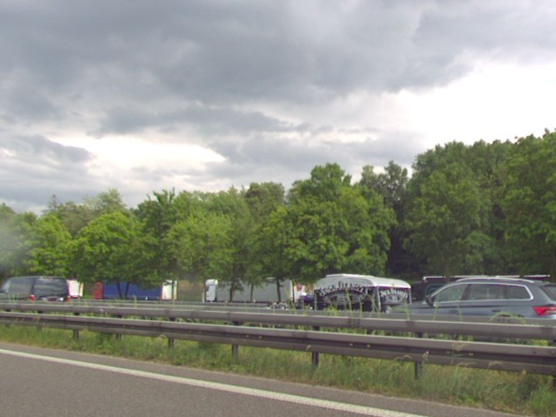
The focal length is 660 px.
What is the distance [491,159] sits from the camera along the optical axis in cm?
7684

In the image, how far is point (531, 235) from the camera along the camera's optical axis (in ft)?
122

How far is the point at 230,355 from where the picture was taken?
1169cm

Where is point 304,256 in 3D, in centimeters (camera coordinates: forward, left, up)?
(4886, -199, -348)

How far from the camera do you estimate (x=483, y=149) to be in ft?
253

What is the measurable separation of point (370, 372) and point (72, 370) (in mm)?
4994

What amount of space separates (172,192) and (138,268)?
856cm

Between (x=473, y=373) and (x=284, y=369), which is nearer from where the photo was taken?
(x=473, y=373)

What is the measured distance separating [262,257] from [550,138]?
28.2m

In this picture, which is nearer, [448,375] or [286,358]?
[448,375]

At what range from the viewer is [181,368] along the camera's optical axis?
11252 millimetres

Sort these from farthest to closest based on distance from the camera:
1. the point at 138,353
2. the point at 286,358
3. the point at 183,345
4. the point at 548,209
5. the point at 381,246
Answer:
the point at 381,246 → the point at 548,209 → the point at 183,345 → the point at 138,353 → the point at 286,358

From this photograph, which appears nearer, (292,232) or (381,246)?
(292,232)

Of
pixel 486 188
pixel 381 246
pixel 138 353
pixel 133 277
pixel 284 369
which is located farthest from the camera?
pixel 486 188

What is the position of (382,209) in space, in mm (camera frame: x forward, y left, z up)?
(55854, -8942, -115)

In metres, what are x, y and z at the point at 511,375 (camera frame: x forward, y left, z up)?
(8.09, -3.02, -2.09)

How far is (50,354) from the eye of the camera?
14.2 m

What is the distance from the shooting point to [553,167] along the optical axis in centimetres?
3937

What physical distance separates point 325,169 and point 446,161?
28699 mm

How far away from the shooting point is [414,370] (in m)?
9.14

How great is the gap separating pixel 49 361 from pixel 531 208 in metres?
32.5

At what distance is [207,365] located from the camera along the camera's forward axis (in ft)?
36.1

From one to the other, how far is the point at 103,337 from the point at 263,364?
5690 millimetres
